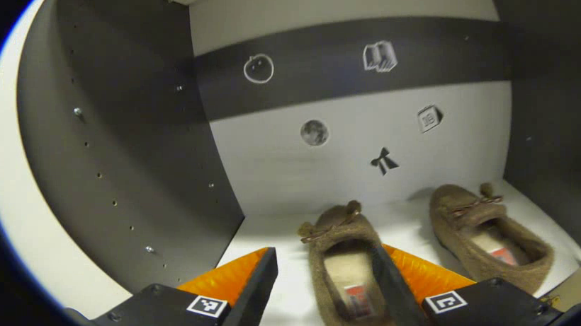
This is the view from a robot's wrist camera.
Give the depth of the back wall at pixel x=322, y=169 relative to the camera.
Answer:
13.1 inches
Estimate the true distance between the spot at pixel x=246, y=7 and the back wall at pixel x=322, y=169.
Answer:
11.5 inches
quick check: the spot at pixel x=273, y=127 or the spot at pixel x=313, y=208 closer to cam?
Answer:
the spot at pixel x=273, y=127
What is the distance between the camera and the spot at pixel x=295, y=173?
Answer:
13.5 inches
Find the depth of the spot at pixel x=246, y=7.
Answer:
9.4 inches
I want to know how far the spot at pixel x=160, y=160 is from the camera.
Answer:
9.1 inches
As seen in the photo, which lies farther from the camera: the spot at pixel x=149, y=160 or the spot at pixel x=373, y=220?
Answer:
the spot at pixel x=373, y=220
